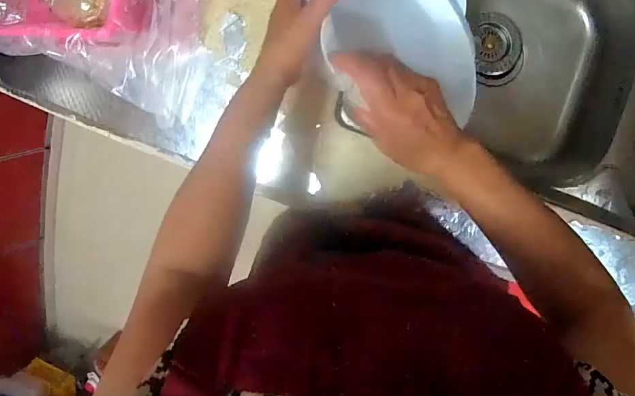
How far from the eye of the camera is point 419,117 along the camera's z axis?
32.9 centimetres

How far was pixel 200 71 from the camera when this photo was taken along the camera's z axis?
1.728 ft

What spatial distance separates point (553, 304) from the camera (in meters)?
0.293

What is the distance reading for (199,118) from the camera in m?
0.535

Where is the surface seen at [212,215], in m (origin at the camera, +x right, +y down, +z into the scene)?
(-0.092, 0.015, 0.359)

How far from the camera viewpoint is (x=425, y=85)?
1.096 feet

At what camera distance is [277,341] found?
224mm

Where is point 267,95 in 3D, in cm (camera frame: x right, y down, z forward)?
(-4.6, -9.0, 36.5)

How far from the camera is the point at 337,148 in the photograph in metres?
0.512

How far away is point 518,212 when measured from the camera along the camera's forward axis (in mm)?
325

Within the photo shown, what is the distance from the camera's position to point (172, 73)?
1.657ft

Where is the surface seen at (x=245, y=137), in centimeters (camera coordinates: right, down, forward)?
(-6.4, -5.3, 36.6)
